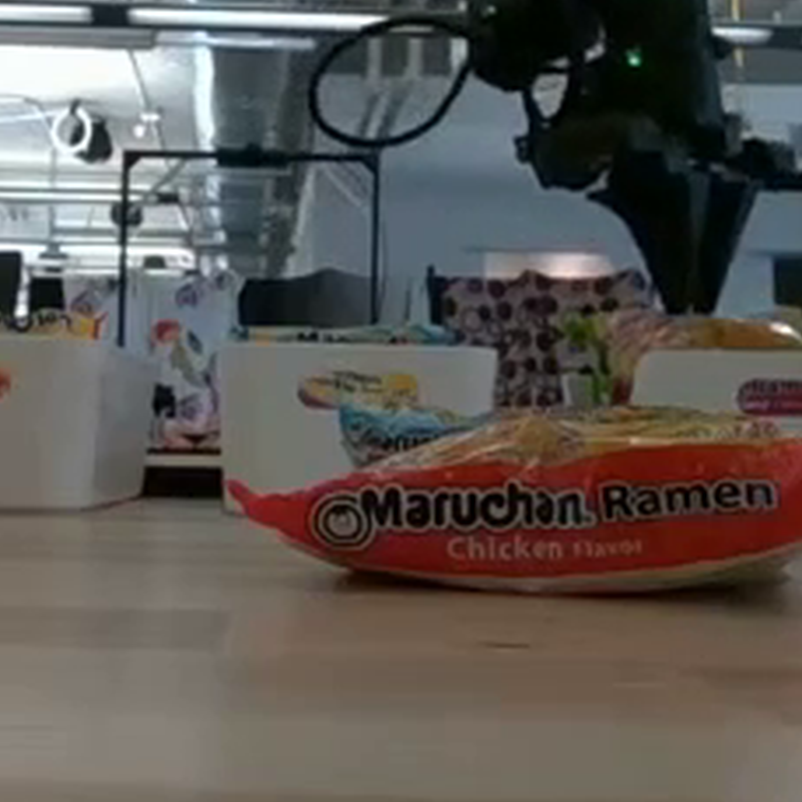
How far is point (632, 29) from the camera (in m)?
0.606
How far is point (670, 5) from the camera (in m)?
0.600
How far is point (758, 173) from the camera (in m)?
0.673
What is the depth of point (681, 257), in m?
0.592
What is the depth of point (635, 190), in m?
0.587
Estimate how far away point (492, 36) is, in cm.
66.2
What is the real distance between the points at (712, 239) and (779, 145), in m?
0.072
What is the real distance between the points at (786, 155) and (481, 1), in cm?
19.4
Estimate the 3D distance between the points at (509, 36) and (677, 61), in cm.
10.0
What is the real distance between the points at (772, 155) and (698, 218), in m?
0.087
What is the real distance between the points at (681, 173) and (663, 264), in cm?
5.4
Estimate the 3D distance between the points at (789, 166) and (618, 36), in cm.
13.1
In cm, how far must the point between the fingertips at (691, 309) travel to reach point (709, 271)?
2.6
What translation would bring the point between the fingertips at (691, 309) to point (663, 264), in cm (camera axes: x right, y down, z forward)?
-2.0, -2.4, -1.6
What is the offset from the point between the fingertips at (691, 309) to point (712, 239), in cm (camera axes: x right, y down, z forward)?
1.5, -3.9, 1.0
